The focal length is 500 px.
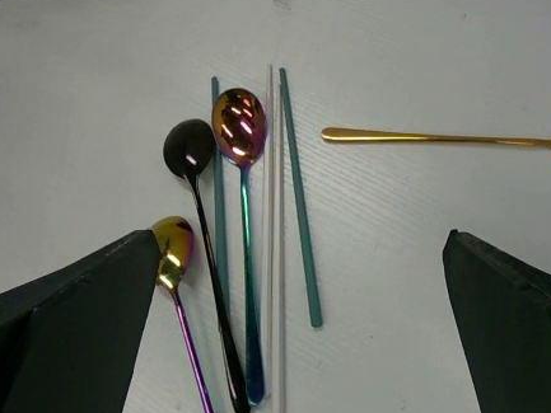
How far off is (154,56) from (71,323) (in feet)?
1.107

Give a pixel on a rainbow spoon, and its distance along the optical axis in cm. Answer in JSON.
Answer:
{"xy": [241, 123], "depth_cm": 34.3}

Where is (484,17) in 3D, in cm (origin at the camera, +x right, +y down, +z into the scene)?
(15.2, -13.8, 34.8)

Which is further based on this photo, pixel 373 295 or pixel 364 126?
pixel 364 126

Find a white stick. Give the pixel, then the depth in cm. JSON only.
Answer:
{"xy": [278, 290], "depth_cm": 32.6}

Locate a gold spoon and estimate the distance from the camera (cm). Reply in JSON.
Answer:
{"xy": [493, 137], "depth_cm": 32.4}

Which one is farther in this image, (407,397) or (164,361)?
(164,361)

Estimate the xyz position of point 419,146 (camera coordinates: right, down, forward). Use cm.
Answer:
(9.8, -4.1, 33.4)

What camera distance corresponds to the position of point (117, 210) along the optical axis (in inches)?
14.58

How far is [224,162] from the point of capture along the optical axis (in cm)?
36.2

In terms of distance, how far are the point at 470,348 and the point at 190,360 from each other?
23.8 centimetres

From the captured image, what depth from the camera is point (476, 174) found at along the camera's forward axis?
0.321 metres

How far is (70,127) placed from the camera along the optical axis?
0.399m

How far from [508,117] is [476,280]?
24.6cm

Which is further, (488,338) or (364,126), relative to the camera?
(364,126)

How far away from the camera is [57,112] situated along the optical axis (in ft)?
1.329

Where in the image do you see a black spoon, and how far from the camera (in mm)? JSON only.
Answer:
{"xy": [190, 144], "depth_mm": 355}

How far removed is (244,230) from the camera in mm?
341

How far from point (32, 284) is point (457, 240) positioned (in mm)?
104

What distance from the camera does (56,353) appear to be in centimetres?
9.4

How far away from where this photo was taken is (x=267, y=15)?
0.388m

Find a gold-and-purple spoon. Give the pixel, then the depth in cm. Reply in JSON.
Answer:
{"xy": [174, 243], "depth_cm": 33.5}
